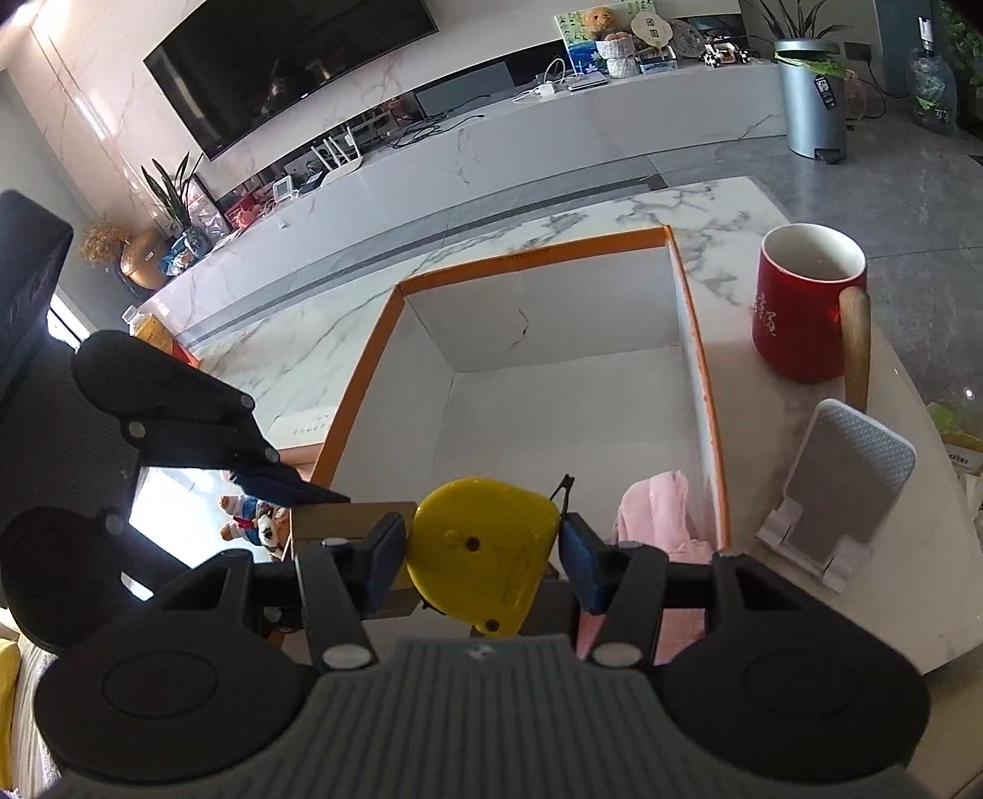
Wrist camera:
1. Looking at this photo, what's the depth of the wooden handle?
21.6 cm.
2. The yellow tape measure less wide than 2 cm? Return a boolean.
False
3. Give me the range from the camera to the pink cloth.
20.7 cm.
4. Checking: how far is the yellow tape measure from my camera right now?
12.2 cm.
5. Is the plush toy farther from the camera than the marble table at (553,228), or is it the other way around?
The marble table.
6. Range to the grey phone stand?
19.3 cm.
